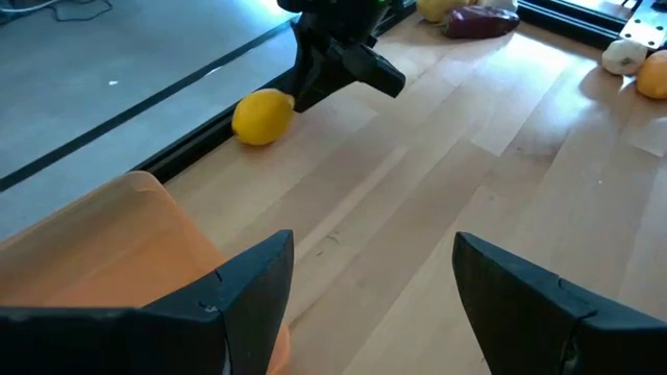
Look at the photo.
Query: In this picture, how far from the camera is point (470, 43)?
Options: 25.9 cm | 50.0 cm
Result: 50.0 cm
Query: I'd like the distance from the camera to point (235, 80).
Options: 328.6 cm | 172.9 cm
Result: 172.9 cm
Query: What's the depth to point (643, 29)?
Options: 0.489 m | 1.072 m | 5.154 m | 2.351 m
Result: 0.489 m
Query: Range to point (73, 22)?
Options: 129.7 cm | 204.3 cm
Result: 204.3 cm
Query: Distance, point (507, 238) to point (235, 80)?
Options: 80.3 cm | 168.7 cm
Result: 168.7 cm
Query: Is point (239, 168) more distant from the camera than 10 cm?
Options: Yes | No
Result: Yes
